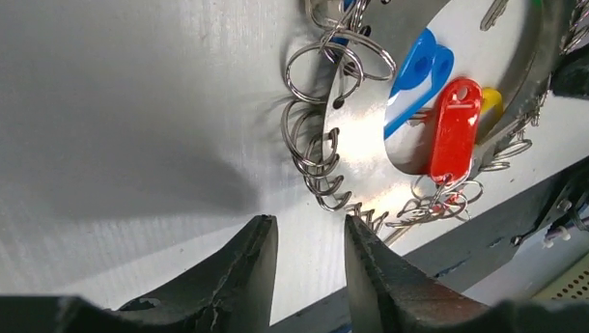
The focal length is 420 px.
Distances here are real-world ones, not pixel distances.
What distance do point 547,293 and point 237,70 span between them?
75.3 cm

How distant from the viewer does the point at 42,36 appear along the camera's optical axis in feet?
0.28

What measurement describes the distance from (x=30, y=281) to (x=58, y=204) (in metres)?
0.03

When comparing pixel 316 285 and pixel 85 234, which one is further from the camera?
pixel 316 285

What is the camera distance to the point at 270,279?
0.12m

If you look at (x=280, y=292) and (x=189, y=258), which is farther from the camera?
(x=280, y=292)

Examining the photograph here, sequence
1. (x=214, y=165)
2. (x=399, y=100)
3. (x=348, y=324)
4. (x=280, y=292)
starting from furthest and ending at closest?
1. (x=348, y=324)
2. (x=280, y=292)
3. (x=399, y=100)
4. (x=214, y=165)

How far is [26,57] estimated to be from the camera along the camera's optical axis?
0.283ft

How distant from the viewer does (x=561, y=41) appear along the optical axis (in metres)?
0.19

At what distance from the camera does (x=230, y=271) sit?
0.301ft

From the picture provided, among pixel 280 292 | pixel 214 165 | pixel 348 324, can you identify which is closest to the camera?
pixel 214 165

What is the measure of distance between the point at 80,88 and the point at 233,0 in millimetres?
41

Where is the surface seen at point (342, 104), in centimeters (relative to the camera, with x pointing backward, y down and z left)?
(-13.8, -2.0, -1.6)

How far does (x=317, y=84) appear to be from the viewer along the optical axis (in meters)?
0.14

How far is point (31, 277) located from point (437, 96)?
0.15m

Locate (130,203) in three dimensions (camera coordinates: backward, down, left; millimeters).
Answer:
(-121, 10, 46)

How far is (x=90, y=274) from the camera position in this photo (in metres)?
0.13

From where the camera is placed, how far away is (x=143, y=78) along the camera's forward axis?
102mm

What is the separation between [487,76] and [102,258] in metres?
0.17

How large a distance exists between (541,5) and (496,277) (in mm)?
344

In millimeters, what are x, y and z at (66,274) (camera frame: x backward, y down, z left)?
(-122, 31, 65)

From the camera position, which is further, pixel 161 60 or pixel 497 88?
pixel 497 88

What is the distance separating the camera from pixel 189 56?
10.6cm
